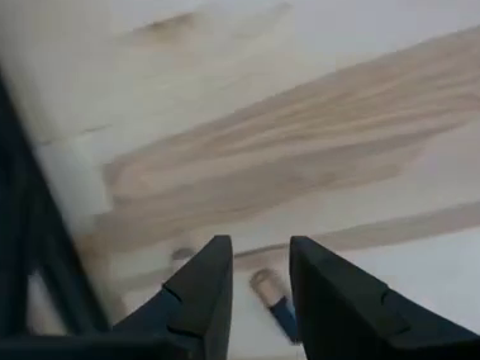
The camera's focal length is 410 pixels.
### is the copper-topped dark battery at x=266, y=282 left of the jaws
No.

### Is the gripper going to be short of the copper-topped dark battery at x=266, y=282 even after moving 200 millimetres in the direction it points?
No.

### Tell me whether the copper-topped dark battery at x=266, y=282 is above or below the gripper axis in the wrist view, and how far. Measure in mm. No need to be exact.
83 millimetres down.

